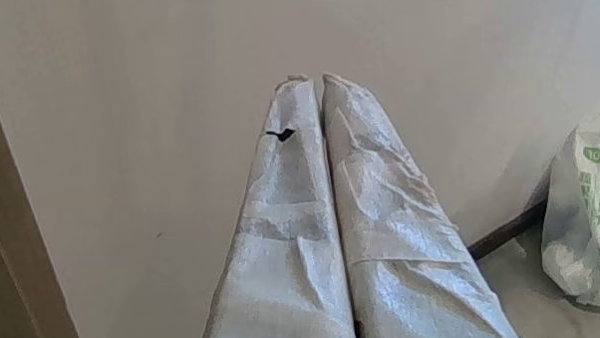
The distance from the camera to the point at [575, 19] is 77.9 centimeters.
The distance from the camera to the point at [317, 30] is 52.8 centimeters.
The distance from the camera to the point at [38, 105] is 41.5 centimeters.
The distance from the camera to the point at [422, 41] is 62.4 centimeters.
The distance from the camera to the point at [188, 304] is 68.7 centimeters.
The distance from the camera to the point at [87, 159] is 47.1 centimeters.
